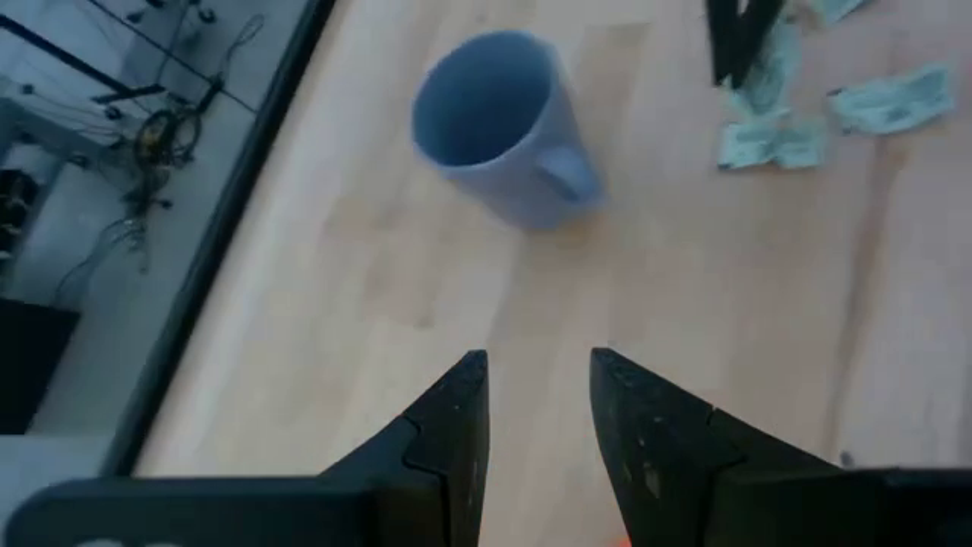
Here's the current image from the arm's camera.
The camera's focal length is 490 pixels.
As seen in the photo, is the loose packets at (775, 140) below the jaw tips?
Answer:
No.
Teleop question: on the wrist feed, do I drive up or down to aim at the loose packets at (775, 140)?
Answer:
Should be up.
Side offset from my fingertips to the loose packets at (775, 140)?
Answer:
I'd say 15.4 cm to the right.
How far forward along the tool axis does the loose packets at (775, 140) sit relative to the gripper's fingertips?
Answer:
19.6 cm ahead.
